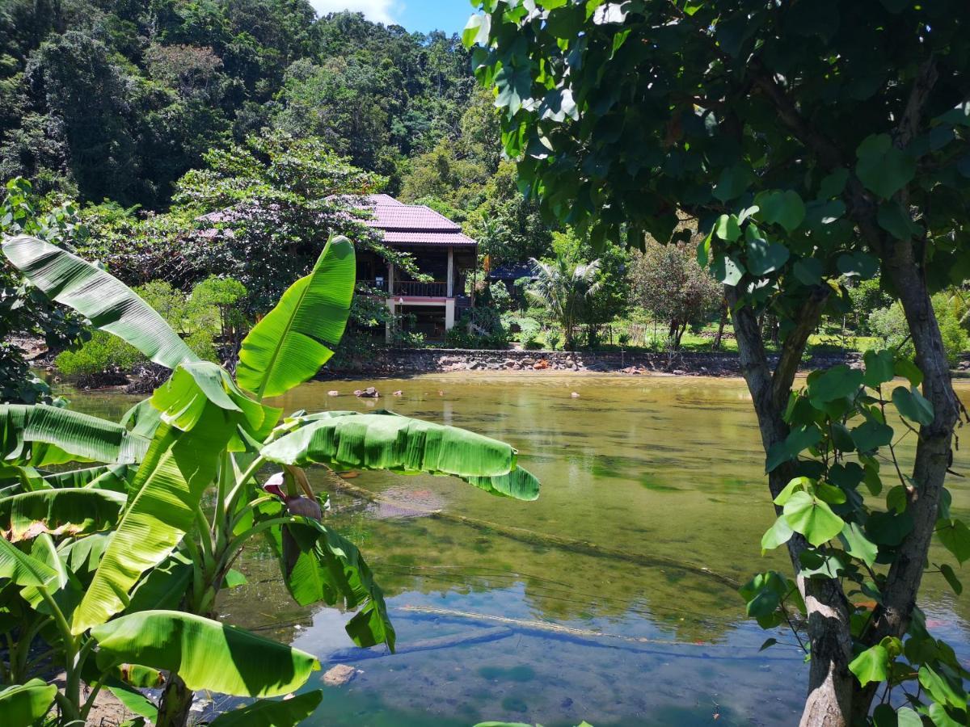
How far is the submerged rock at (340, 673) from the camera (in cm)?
403.9
